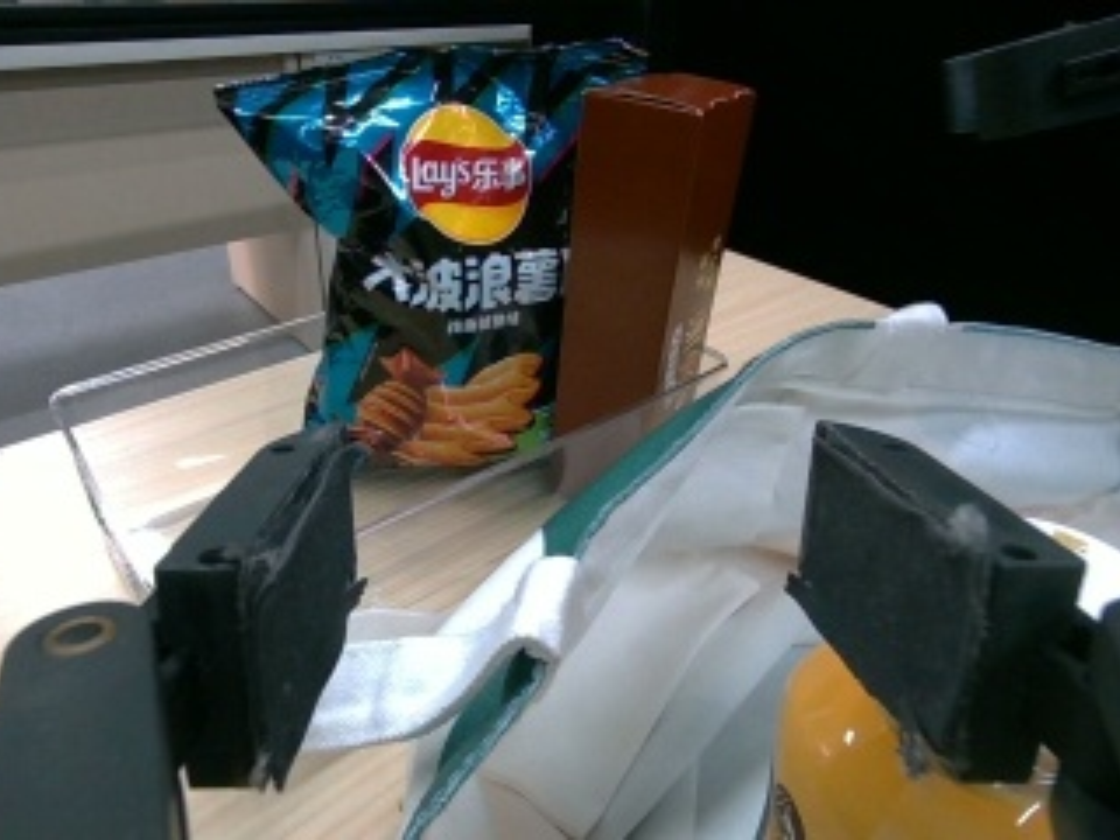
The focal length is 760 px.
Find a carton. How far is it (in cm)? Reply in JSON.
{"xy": [663, 131], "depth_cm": 26.6}
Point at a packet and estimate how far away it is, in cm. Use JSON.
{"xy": [414, 141], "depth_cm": 29.4}
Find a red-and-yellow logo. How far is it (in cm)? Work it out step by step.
Position in the image: (467, 166)
Edges: (413, 130), (520, 221)
Size in pixels = sqrt((520 - 413)**2 + (221 - 130)**2) = 140 px
Real size ~ 5.5 cm
Depth = focal length * real size / size in pixels = 760 * 5.5 / 140 = 29.9 cm
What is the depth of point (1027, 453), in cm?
27.8
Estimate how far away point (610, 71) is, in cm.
31.2
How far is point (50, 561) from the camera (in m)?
0.33
